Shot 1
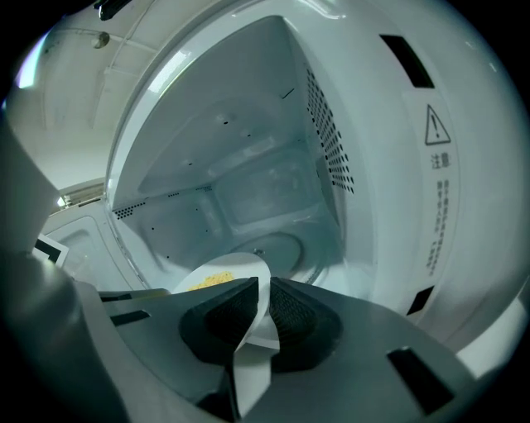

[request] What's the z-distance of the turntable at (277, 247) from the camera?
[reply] Looking through the camera, the turntable at (277, 247) is about 228 mm away.
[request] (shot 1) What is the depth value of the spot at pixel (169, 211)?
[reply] The spot at pixel (169, 211) lies at roughly 238 mm from the camera.
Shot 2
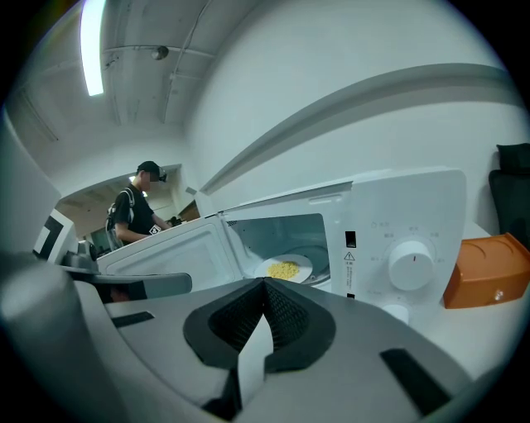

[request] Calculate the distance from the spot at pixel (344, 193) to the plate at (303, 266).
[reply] As the crow flies, the spot at pixel (344, 193) to the plate at (303, 266) is 238 mm.
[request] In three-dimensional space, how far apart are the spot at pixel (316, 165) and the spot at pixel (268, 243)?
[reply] From the spot at pixel (316, 165) to the spot at pixel (268, 243) it is 715 mm.
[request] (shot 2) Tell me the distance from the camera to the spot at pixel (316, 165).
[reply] Looking through the camera, the spot at pixel (316, 165) is about 864 mm away.
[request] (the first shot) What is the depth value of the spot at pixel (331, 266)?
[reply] The distance from the camera to the spot at pixel (331, 266) is 131 mm.
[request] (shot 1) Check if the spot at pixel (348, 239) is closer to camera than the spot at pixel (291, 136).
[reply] Yes
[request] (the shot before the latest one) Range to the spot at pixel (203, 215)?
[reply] The distance from the camera to the spot at pixel (203, 215) comes out to 334 mm.
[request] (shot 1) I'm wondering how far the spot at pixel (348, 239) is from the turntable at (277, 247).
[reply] A straight line from the turntable at (277, 247) to the spot at pixel (348, 239) would be 155 mm long.
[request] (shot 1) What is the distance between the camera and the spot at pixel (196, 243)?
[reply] The distance from the camera to the spot at pixel (196, 243) comes out to 289 mm.
